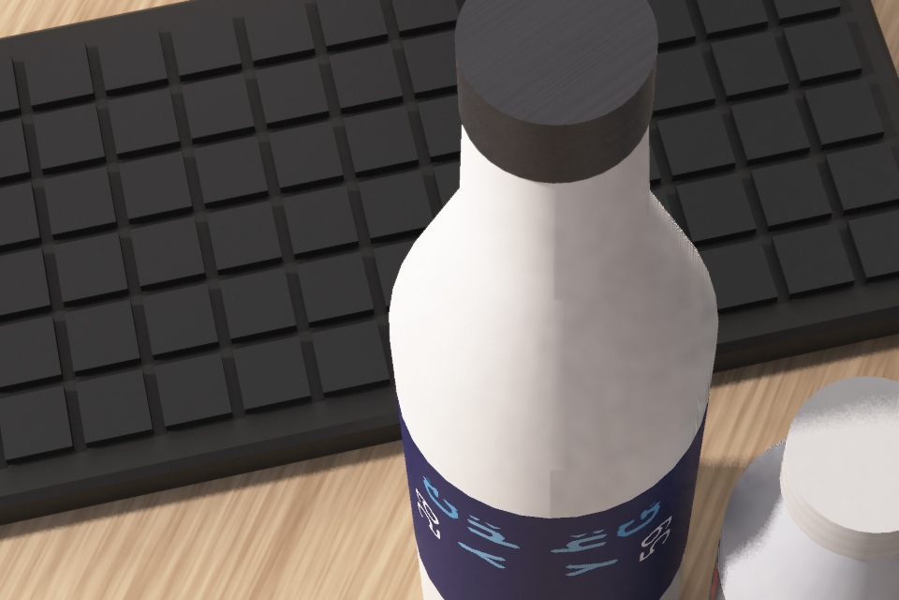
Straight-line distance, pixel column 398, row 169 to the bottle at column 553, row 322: 8.0 in.
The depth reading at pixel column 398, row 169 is 23.3 in.
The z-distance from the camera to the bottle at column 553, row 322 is 15.5 in.
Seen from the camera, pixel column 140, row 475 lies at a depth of 22.0 in.
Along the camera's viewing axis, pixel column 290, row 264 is 22.8 in out.
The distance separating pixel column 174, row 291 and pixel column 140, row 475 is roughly 1.8 in.
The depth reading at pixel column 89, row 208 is 23.0 in.
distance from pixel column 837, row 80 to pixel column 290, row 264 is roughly 5.7 in
